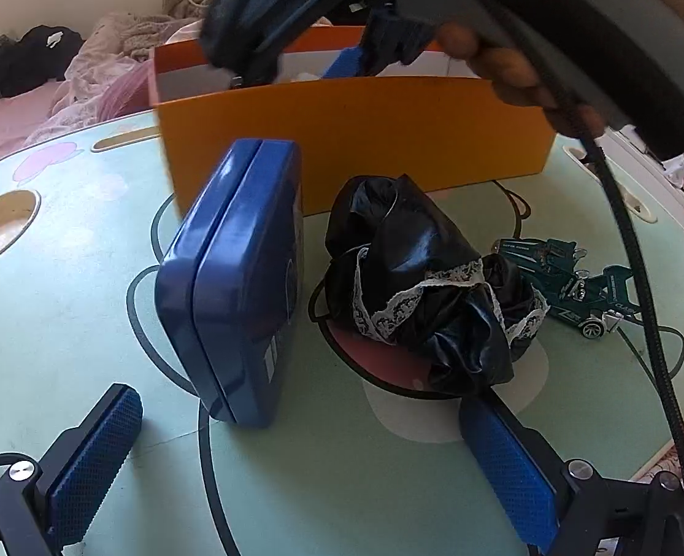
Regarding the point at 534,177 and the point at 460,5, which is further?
the point at 534,177

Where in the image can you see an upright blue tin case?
(239, 276)

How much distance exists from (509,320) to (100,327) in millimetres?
148

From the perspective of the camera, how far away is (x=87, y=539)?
0.07 meters

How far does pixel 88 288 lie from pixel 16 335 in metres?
0.04

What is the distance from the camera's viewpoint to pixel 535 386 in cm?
12.6

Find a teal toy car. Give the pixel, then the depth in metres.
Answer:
(570, 279), 0.141 metres

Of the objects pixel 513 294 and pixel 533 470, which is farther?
pixel 513 294

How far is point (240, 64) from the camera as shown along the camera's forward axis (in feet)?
0.43

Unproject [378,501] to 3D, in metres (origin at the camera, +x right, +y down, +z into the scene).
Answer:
(0.012, 0.064, 0.096)

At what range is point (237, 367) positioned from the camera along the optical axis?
0.251 ft

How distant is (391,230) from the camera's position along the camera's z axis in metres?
0.11

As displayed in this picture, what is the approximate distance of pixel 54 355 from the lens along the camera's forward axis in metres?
0.11

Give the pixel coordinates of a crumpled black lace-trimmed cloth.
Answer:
[423,288]

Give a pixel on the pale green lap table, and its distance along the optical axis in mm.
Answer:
[12,362], 105 mm

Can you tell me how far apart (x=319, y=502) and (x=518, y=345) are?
0.271ft

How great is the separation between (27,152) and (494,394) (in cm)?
35.6

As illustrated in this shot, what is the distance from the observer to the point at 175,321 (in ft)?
0.22

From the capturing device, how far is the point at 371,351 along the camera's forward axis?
5.15 inches

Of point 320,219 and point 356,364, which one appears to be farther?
point 320,219

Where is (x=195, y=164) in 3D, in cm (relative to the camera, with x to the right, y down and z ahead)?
(-5.6, -4.5, 13.5)
